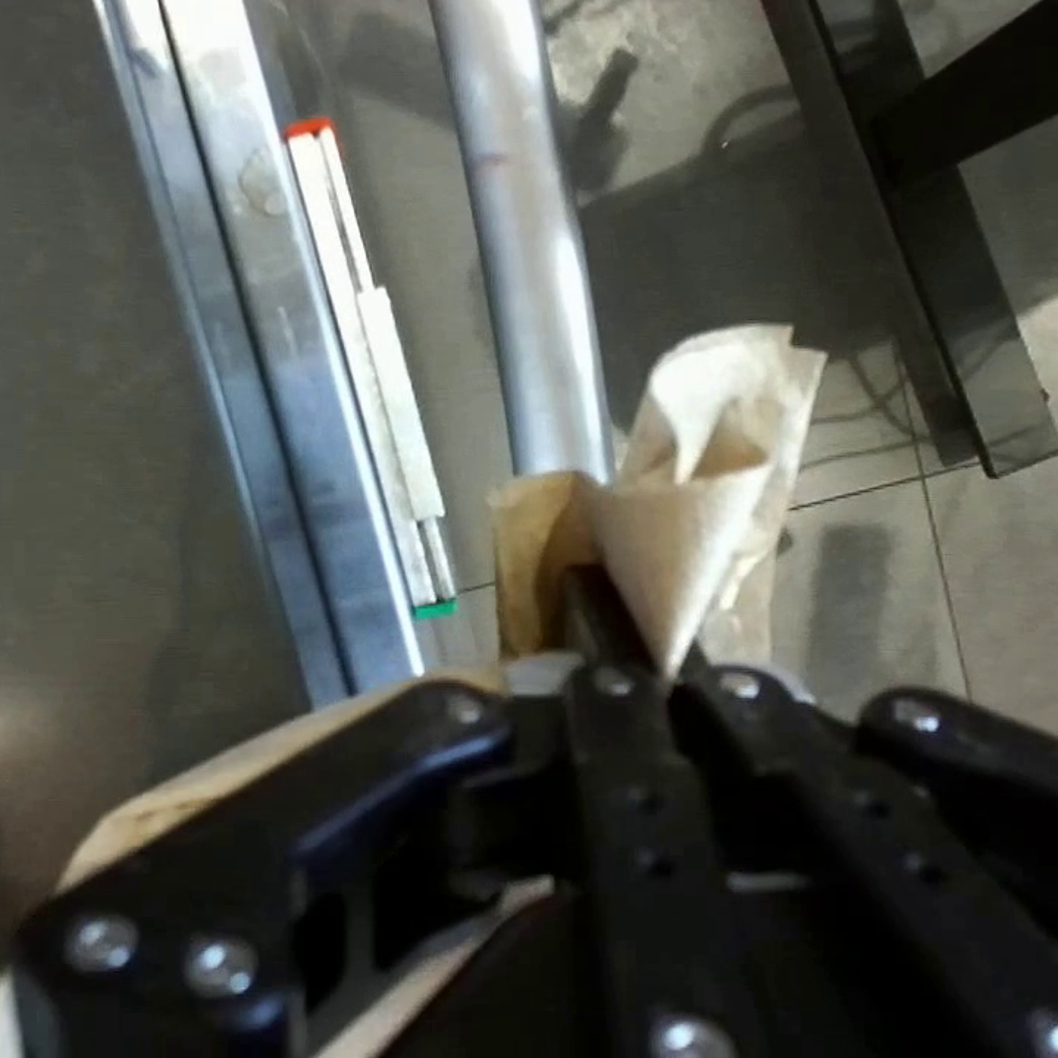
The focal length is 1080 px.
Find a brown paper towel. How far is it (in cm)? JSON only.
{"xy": [682, 523], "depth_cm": 13.7}
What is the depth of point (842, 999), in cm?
8.3
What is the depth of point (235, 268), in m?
0.201
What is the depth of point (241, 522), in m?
0.166
